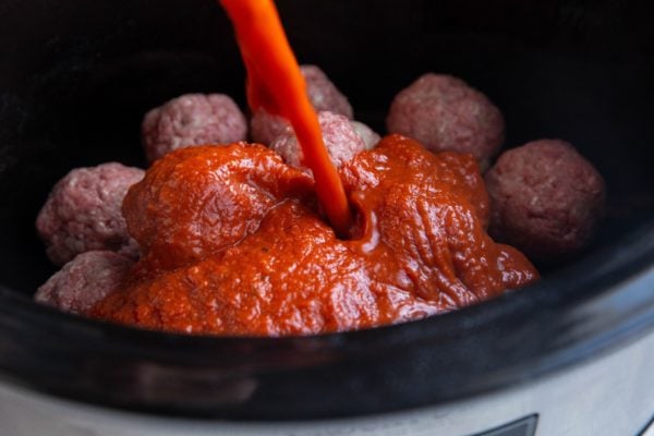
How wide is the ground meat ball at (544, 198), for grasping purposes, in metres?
That'd be about 0.043m.
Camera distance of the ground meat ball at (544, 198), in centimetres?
Roughly 45.5cm.
